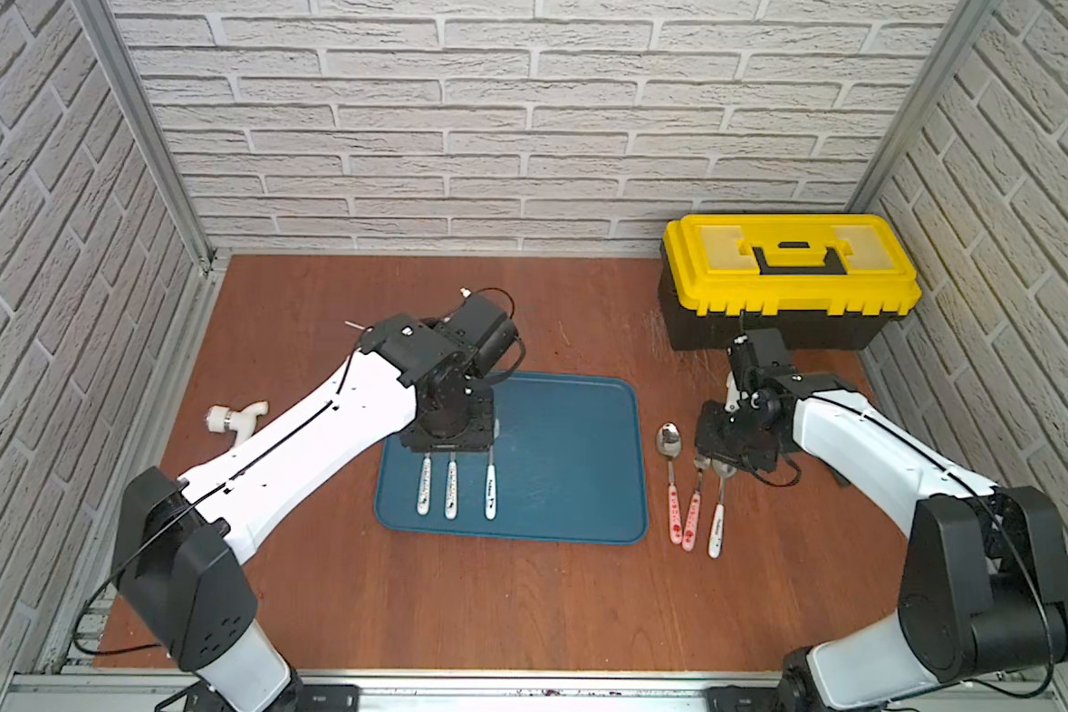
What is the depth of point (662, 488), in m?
0.939
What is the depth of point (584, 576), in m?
0.864
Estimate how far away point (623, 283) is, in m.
1.194
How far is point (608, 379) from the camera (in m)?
1.067
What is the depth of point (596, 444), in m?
0.980
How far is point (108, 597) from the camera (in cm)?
86.1
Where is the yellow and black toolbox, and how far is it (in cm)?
(727, 283), 97.7 cm
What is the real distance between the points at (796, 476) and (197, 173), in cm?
101.9
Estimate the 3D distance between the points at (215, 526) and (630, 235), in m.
0.964
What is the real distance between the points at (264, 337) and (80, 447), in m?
0.317
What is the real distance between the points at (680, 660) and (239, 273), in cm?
95.2
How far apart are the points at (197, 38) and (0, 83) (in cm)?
28.3
